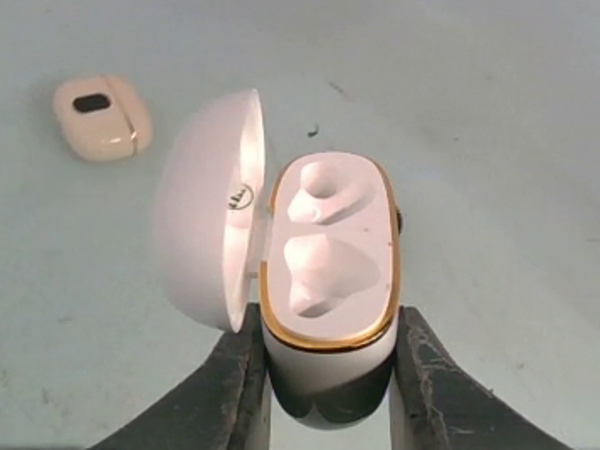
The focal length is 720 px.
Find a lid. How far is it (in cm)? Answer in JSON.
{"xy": [210, 198], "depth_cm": 10.9}
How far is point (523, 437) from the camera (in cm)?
8.2
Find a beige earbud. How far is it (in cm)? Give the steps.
Position in the image: (106, 123)
Endpoints: (60, 126), (146, 109)
Size in pixels = √((146 - 60)² + (126 - 109)²) = 88 px
Physical size ≈ 4.4 cm
Depth = focal length · physical size / size in pixels = 720 · 4.4 / 88 = 36.0 cm
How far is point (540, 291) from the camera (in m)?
0.418
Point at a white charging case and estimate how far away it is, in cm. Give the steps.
Position in the image: (303, 234)
Endpoints: (175, 140), (393, 345)
Size in pixels = √((393 - 175)² + (345 - 140)²) = 299 px
Physical size ≈ 4.8 cm
Depth = focal length · physical size / size in pixels = 720 · 4.8 / 299 = 11.6 cm
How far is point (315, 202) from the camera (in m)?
0.130
